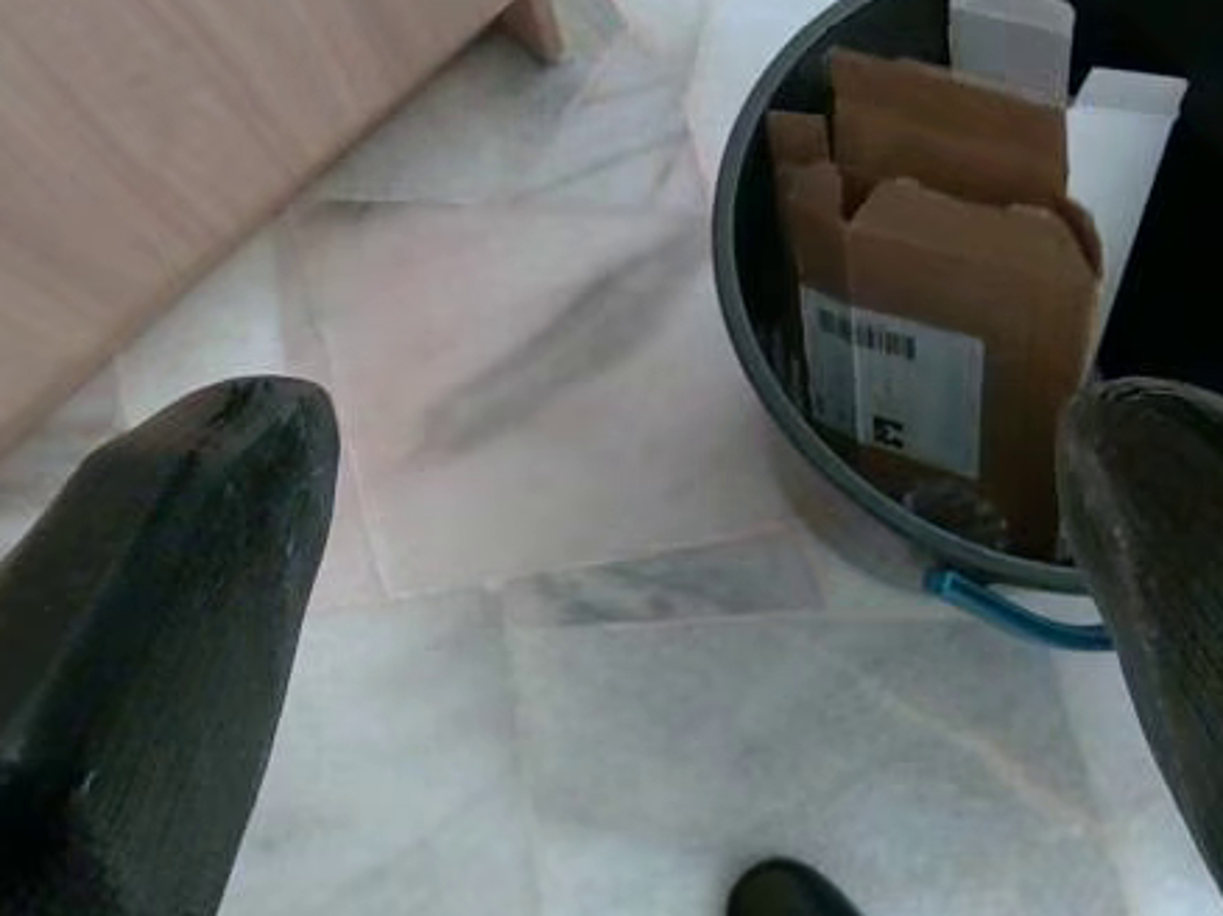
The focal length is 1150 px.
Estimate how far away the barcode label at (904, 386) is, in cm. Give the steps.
Real span ≈ 9.0 cm
Edges: (808, 358), (982, 410)
Apparent span = √((982 − 808)² + (410 − 358)²) = 182 px
Depth = focal length × real span ÷ apparent span = 1150 × 9.0 ÷ 182 = 56.9 cm
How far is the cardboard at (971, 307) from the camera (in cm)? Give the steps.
Real span ≈ 13.5 cm
Edges: (798, 279), (1090, 327)
Apparent span = √((1090 − 798)² + (327 − 279)²) = 296 px
Depth = focal length × real span ÷ apparent span = 1150 × 13.5 ÷ 296 = 52.4 cm
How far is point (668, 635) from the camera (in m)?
0.704
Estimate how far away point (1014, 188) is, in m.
0.463
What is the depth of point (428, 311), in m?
0.802
